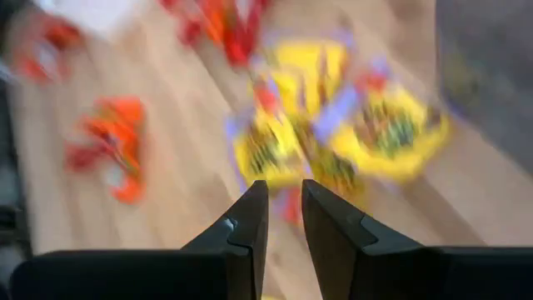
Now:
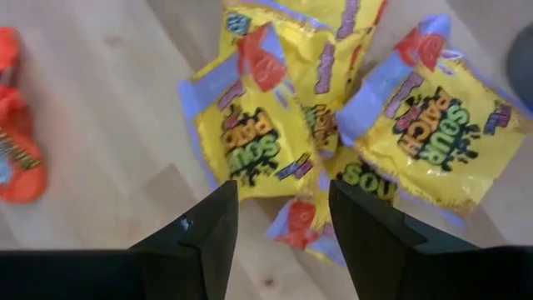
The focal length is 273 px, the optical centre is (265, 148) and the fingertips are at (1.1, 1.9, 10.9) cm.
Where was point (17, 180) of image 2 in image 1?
[128, 187]
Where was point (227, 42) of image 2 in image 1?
[249, 87]
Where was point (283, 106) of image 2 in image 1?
[281, 124]
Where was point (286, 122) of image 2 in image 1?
[283, 135]
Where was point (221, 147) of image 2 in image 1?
[245, 155]
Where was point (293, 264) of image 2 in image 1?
[293, 242]
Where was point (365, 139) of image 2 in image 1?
[334, 142]
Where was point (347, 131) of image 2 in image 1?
[321, 138]
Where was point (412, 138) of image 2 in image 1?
[367, 139]
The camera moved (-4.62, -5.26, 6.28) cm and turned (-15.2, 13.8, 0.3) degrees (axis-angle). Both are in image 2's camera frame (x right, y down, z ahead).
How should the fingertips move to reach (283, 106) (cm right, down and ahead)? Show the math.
Match in image 1: (281, 124)
Lens distortion: small
Without the rotation = (281, 124) rotated by (15.2, -13.8, -0.3) degrees = (213, 46)
Disparity in x = 213 - 283 = -70 px
Pixels from centre = 213 - 265 = -52 px
Depth = (focal length · move right - pixels from centre · move ahead) / disparity = (273 · (-4.62) - (-52) · 6.28) / (-70) = (-1261.26 - (-326.56)) / (-70) = -934.7 / (-70) = 13.4 cm
Right of the camera = (x - centre x) · depth / focal length = (283 - 265) · 13.4 / 273 = 0.9 cm
Down from the camera = (y - centre y) · depth / focal length = (106 - 148) · 13.4 / 273 = -2.1 cm
Offset = (right, down, depth) - fingertips = (0.9, -2.1, 13.4) - (1.1, 1.9, 10.9) = (-0.2, -4.0, 2.5) cm
Would closing now pinch that exact spot? no
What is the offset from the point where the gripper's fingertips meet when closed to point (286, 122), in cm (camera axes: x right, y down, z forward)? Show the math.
Match in image 1: (283, 135)
Lens distortion: small
Without the rotation = (283, 135) rotated by (15.2, -13.8, -0.3) degrees = (215, 59)
Disparity in x = 215 - 286 = -71 px
Pixels from centre = 215 - 265 = -50 px
Depth = (focal length · move right - pixels from centre · move ahead) / disparity = (273 · (-4.62) - (-50) · 6.28) / (-71) = (-1261.26 - (-314)) / (-71) = -947.26 / (-71) = 13.3 cm
Right of the camera = (x - centre x) · depth / focal length = (286 - 265) · 13.3 / 273 = 1.0 cm
Down from the camera = (y - centre y) · depth / focal length = (122 - 148) · 13.3 / 273 = -1.3 cm
Offset = (right, down, depth) - fingertips = (1.0, -1.3, 13.3) - (1.1, 1.9, 10.9) = (-0.1, -3.2, 2.4) cm
Would closing now pinch that exact spot? no
